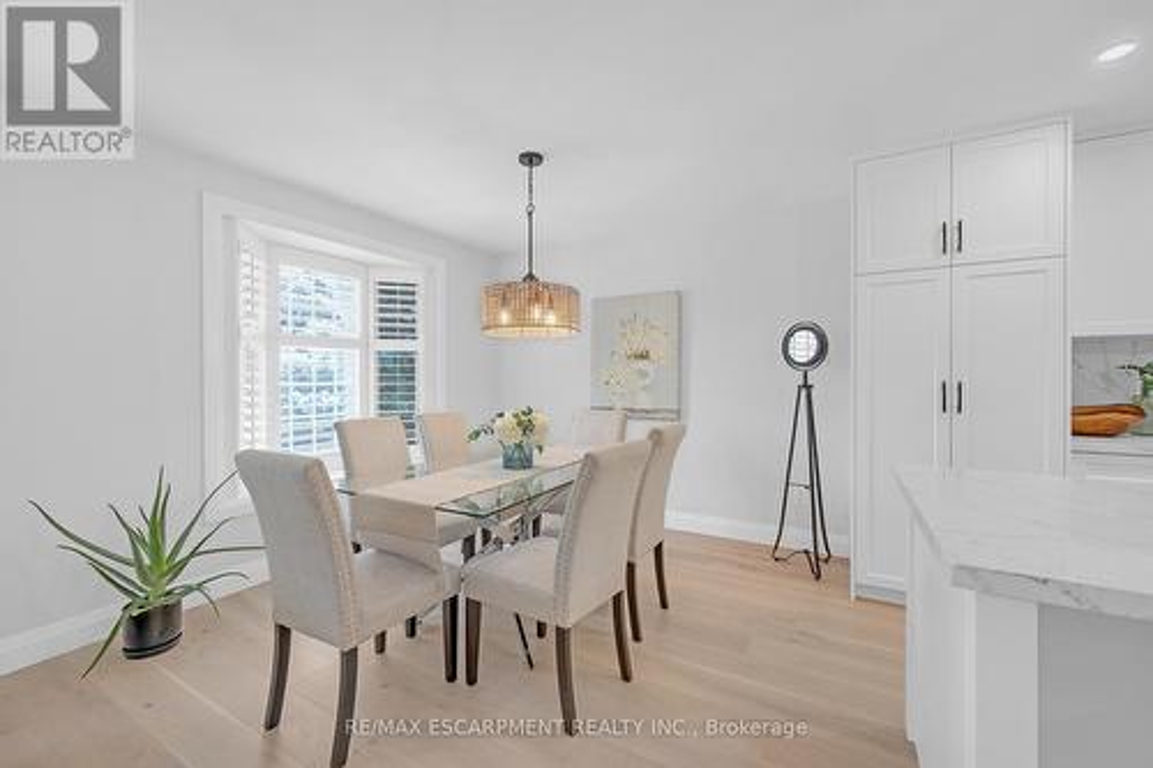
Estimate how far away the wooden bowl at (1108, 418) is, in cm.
244.1
